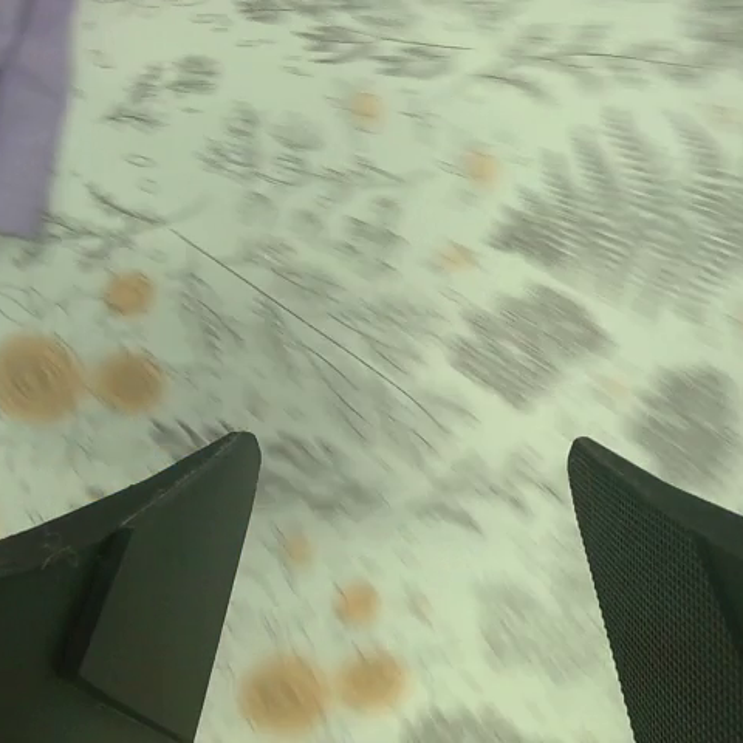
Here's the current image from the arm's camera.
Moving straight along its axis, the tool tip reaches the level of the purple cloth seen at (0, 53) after 182mm.
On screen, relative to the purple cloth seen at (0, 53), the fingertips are lower.
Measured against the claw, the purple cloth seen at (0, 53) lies left.
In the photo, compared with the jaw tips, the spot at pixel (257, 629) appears lower.
